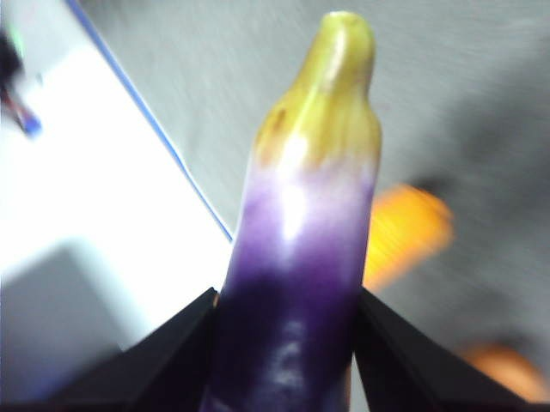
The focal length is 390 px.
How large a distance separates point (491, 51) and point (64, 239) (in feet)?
1.144

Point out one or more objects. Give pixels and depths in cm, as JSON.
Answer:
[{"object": "eggplant", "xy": [301, 257], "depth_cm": 9.2}, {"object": "corn", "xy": [407, 232], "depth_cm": 23.6}, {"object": "table", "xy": [482, 94], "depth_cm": 25.8}]

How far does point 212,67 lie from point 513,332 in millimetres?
287

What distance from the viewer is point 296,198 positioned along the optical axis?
0.313ft

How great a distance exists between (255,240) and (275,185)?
0.049 feet

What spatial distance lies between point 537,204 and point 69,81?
1.167 feet

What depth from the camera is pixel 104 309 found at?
0.323m

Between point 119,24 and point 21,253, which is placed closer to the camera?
point 119,24

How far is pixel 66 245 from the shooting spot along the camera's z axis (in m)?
0.322

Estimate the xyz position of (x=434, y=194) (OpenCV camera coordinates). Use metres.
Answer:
(0.106, -0.007, 0.270)

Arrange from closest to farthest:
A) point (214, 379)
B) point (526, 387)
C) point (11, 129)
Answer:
point (214, 379) → point (526, 387) → point (11, 129)

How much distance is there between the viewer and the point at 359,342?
0.105 m

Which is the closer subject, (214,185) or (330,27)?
(330,27)

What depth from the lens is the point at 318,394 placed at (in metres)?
0.091

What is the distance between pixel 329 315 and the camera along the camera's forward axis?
0.093 meters

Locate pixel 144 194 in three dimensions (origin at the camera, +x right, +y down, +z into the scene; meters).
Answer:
(-0.108, -0.008, 0.307)

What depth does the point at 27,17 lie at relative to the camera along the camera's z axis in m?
0.306

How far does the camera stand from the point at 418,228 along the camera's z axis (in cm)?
23.5
